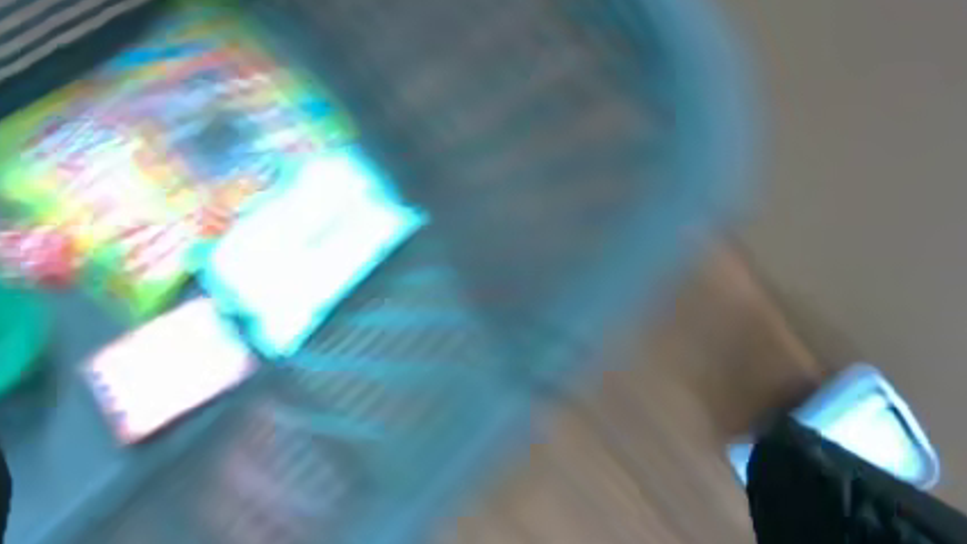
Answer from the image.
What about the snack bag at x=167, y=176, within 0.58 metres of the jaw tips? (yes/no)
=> yes
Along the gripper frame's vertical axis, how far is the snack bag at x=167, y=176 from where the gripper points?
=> down 0.109 metres
